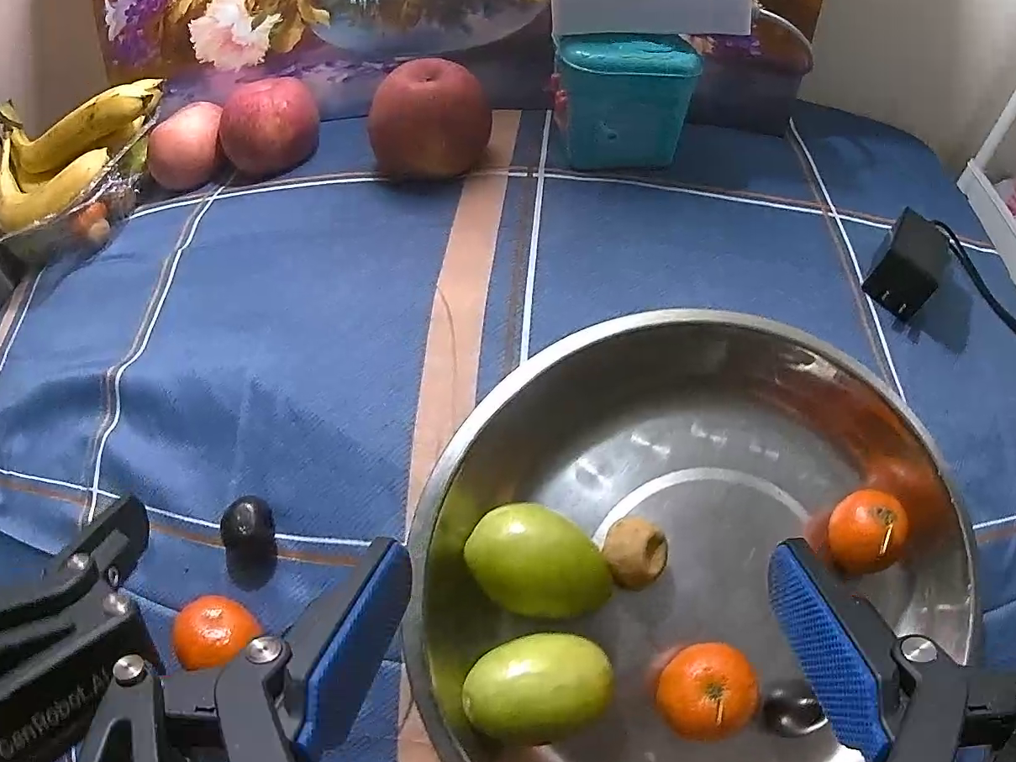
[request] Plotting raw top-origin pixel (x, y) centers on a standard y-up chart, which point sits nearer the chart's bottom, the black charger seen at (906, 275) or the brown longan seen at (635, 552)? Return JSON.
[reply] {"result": "the black charger"}
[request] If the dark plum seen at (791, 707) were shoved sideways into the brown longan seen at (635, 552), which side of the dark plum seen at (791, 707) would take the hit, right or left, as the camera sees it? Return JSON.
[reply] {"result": "left"}
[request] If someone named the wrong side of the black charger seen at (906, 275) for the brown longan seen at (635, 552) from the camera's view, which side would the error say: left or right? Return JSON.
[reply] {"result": "right"}
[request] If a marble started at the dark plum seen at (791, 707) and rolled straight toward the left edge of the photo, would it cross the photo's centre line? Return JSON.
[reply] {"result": "yes"}
